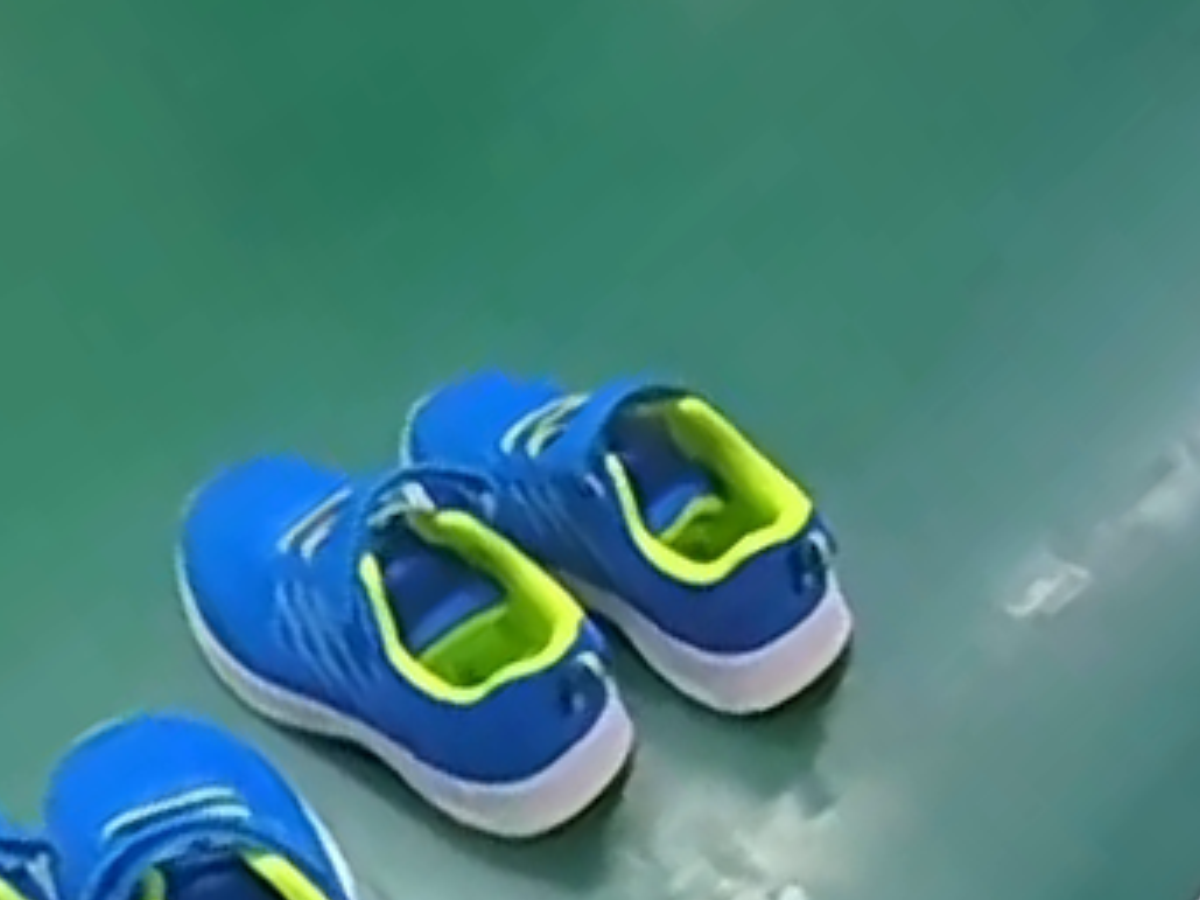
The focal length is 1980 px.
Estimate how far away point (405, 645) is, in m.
0.570
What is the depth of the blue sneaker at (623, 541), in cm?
64.0
